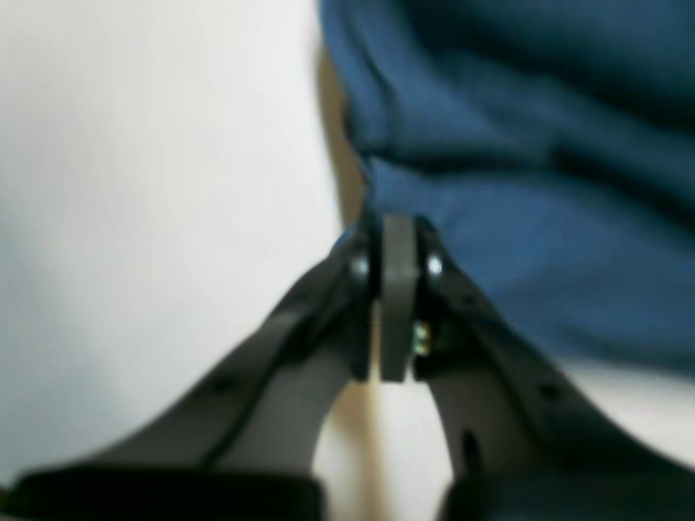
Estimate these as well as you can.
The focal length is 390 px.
[request] Point (221, 404) is how far from the camera (inches)? Leave out the unit.
[reply] 2.4
[request] Can you tell me which is farther away, point (239, 21) or point (584, 40)?
[reply] point (239, 21)
[request] Give me the depth of point (130, 85). Measure in inches. Leave out the unit.
[reply] 6.5
[request] Estimate the true distance between point (201, 37) and point (239, 21). Measure in inches. Leave out the unit.
[reply] 0.6
[request] Tell me how far into the scene point (106, 37) sits, measured from the camera. Measure in inches. Leave out the unit.
[reply] 6.4
[request] So how far away from us is point (344, 116) in this picture (inches)? Leave out the unit.
[reply] 6.3
